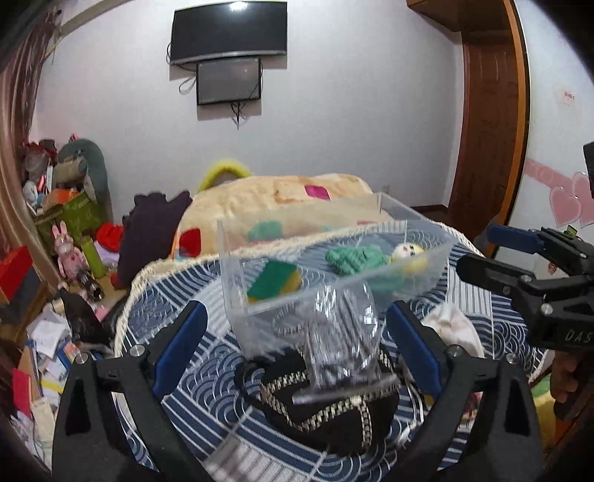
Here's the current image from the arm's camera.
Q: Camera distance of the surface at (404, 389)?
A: 0.153 m
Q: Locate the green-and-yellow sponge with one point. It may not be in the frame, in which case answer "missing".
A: (275, 284)
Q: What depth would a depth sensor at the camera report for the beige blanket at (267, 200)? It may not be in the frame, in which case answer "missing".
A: 0.711 m
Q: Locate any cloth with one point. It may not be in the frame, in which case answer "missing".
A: (208, 371)
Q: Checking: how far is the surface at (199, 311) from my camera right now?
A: 0.098 m
